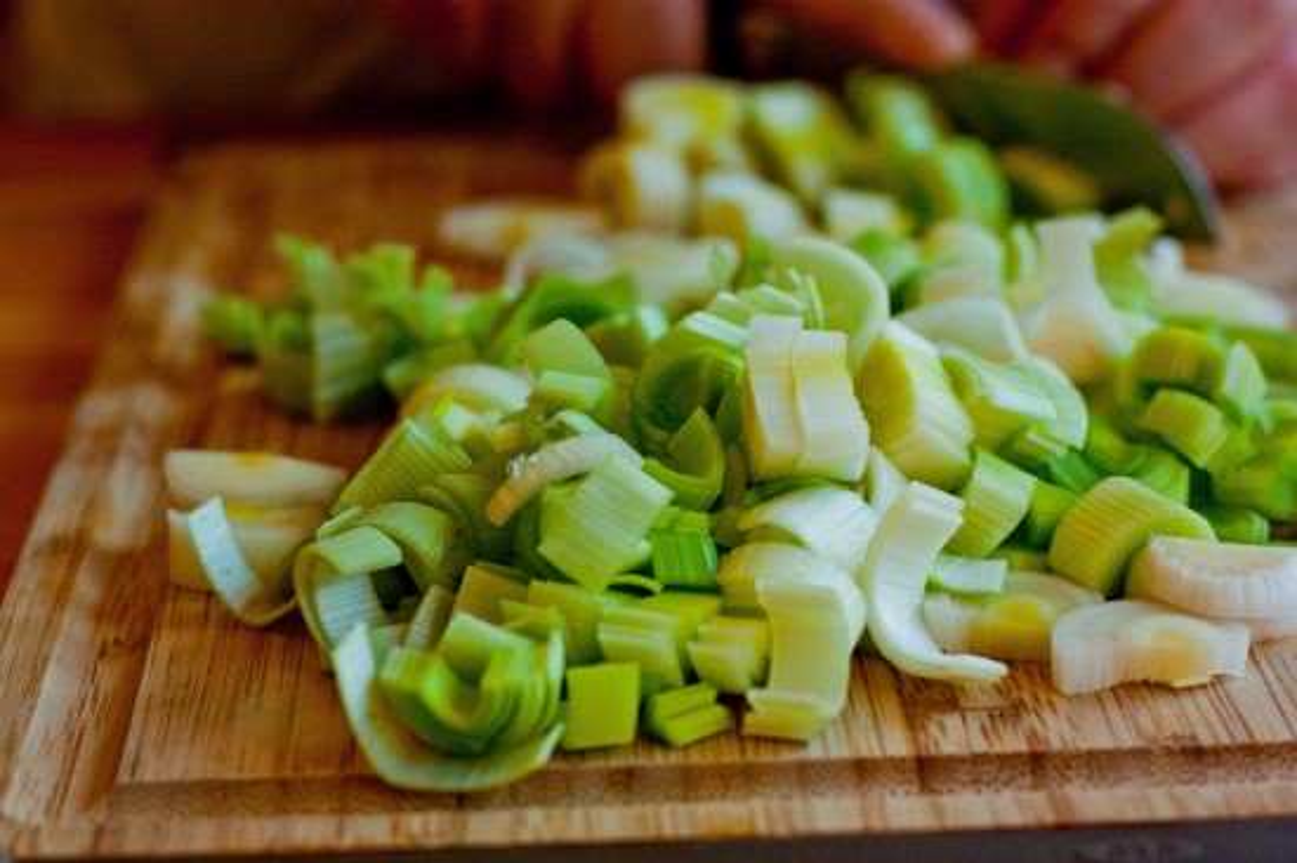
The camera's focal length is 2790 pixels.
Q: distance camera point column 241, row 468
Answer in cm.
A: 57cm
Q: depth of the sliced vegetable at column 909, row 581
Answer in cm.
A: 51cm
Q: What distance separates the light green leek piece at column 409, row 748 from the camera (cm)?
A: 49cm
